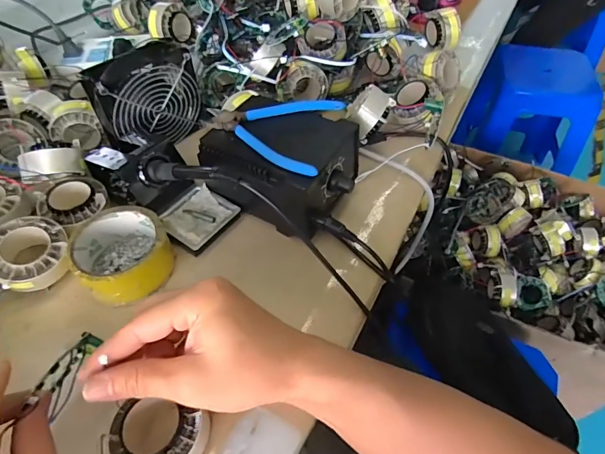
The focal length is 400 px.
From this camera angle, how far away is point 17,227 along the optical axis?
398 mm

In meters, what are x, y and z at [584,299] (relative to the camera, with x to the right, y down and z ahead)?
(0.572, 0.146, 0.795)

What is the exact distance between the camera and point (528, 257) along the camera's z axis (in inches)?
31.68

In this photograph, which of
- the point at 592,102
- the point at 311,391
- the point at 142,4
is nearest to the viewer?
the point at 311,391

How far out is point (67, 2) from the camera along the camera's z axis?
2.628 feet

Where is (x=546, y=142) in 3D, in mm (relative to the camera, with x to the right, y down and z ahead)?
(966, -335, 1522)

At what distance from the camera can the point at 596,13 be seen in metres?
1.46

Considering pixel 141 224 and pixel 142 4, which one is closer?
pixel 141 224

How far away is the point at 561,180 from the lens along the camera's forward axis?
92.7 centimetres

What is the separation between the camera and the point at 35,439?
25.5 cm

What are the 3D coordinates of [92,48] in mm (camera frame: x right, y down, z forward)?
(-338, -289, 641)

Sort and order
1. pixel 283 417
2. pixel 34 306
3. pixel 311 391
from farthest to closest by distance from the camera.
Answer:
1. pixel 34 306
2. pixel 283 417
3. pixel 311 391

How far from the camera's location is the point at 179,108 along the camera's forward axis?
505mm

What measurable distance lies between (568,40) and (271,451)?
6.430 ft

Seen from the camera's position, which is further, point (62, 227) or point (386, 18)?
point (386, 18)

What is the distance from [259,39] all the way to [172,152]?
0.710 feet

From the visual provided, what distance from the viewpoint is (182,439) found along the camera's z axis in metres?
0.30

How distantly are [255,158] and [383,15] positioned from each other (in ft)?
1.12

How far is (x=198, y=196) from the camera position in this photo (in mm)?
456

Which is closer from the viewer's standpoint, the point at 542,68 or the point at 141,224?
the point at 141,224

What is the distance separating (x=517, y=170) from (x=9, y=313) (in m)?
1.03

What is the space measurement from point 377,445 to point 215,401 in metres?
0.12
